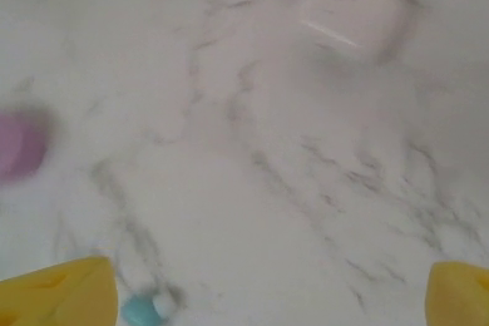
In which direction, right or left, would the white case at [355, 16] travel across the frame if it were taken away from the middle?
Right.

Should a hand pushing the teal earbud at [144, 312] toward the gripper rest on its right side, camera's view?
No.

